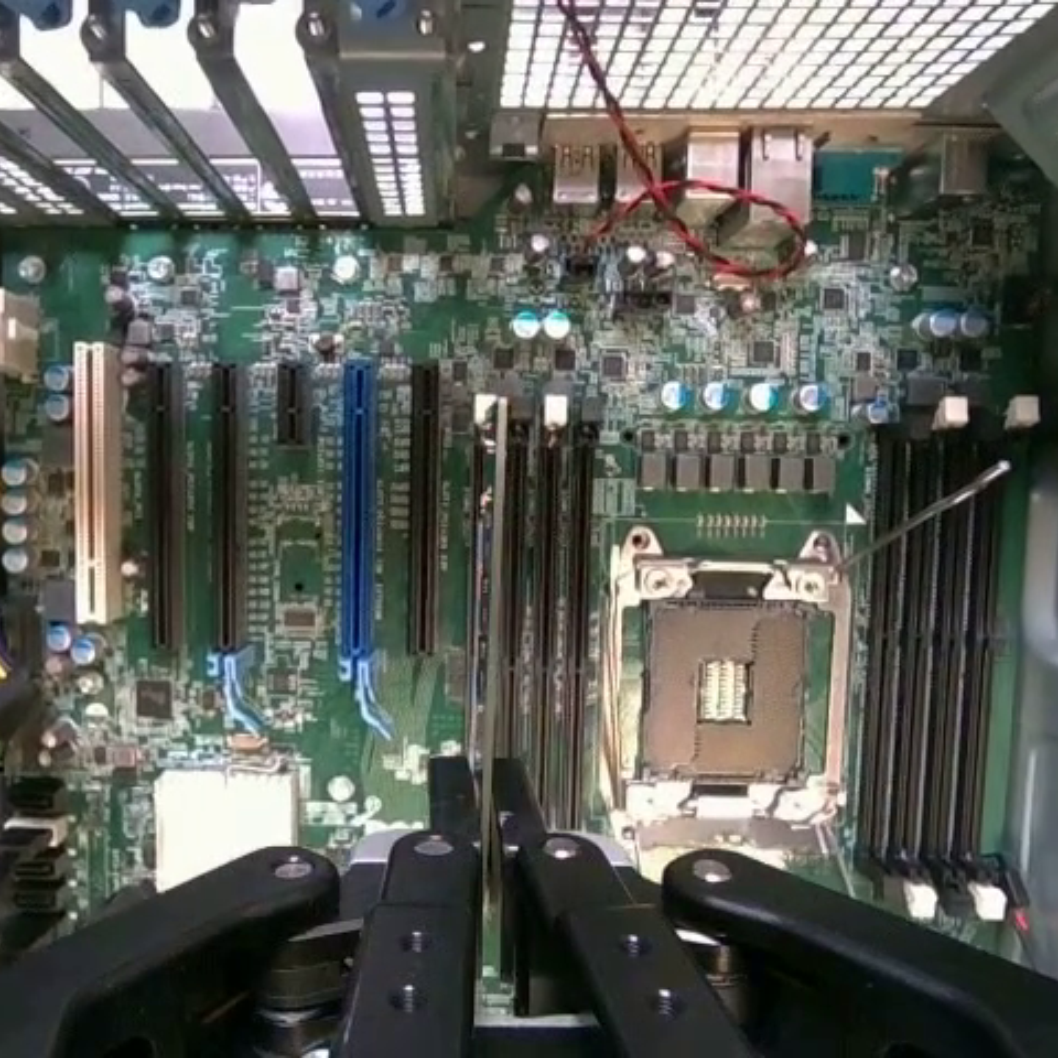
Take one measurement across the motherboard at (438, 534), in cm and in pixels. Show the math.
Physical size: about 31.9 cm
Edges: (5, 545), (1021, 520)
Size in the image = sqrt((1021 - 5)^2 + (545 - 520)^2) = 1016 px
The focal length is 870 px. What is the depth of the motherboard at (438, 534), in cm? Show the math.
Depth = focal length * physical size / size in the image = 870 * 31.9 / 1016 = 27.3 cm
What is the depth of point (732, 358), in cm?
26.7
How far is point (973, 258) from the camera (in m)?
0.26
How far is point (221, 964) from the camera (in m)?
0.09
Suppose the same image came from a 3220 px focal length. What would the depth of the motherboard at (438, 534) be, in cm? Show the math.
Depth = focal length * physical size / size in the image = 3220 * 31.9 / 1016 = 101.1 cm
